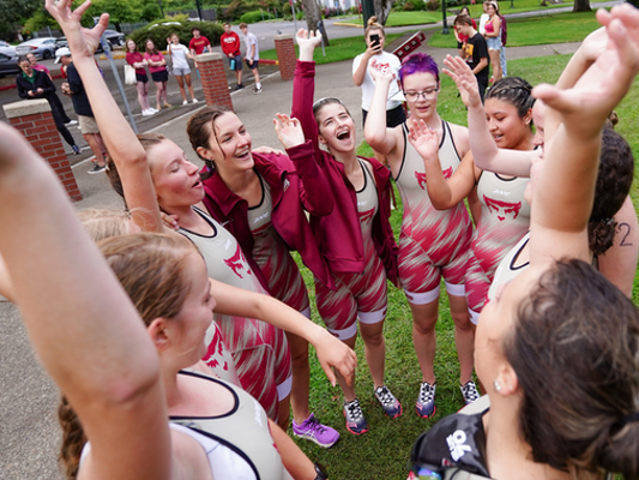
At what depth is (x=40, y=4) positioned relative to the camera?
1657 inches

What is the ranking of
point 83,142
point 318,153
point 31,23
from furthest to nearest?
point 31,23
point 83,142
point 318,153

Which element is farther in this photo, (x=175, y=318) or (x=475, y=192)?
(x=475, y=192)

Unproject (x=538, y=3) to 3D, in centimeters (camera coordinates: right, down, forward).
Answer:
(2086, -2250, 4420)

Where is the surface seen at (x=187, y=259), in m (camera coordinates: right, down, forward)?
(-0.37, 0.06, 1.34)

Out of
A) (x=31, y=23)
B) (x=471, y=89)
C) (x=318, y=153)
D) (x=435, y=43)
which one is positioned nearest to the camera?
(x=471, y=89)

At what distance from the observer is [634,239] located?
193 centimetres

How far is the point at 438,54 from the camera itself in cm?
1780

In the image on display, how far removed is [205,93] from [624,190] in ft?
37.9

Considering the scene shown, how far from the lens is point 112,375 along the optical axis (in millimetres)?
613

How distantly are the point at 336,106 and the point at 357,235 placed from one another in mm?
906

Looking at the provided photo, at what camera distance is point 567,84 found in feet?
6.54

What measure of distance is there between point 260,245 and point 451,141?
144 centimetres

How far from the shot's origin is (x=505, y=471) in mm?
1188

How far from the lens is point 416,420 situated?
3374 millimetres

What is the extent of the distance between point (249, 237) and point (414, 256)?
1.13m

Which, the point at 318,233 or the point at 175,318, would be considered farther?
the point at 318,233

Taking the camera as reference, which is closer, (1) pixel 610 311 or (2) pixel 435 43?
(1) pixel 610 311

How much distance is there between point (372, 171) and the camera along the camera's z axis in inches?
126

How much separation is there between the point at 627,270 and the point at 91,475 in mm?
2084

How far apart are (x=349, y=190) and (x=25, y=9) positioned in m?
50.1

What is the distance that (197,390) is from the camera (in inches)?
59.2

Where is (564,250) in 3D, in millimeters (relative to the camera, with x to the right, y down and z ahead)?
(760, 32, 1442)
